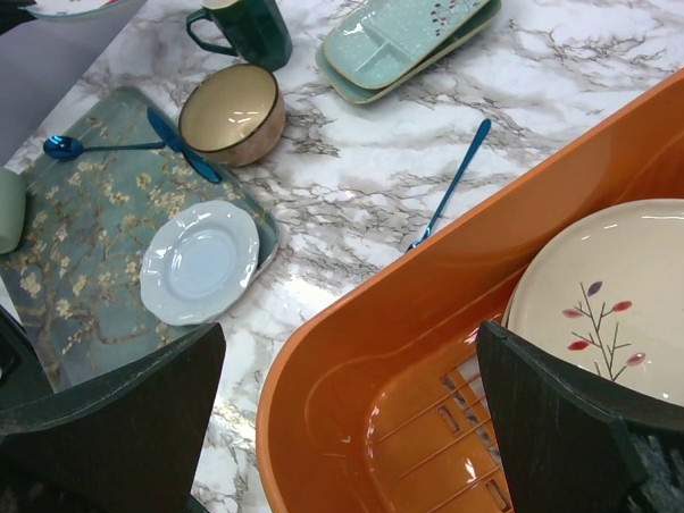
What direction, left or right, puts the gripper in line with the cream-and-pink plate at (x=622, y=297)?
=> right
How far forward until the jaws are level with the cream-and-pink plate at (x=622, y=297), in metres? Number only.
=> 0.099
